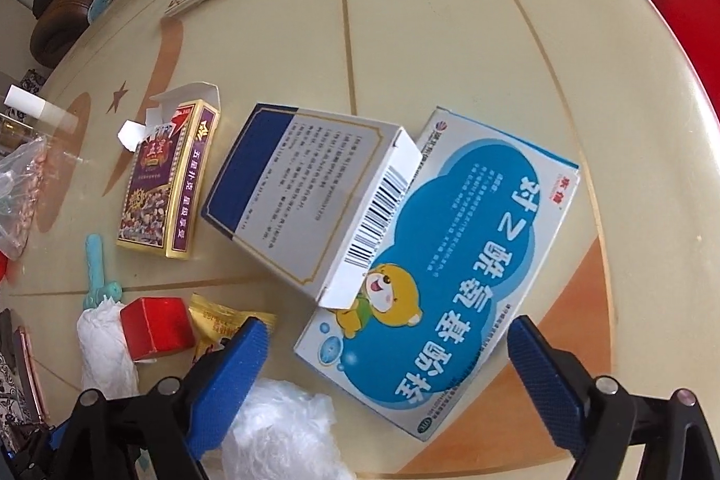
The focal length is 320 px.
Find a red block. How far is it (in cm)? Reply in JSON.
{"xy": [157, 328], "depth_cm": 12.7}
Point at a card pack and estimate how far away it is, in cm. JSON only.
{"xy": [165, 182], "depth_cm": 14.4}
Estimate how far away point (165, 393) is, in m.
0.063
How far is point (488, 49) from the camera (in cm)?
13.9
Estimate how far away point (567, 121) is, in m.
0.125
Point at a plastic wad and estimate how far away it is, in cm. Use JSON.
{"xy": [285, 454], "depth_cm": 8.6}
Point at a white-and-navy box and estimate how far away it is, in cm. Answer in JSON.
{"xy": [306, 187], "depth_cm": 10.8}
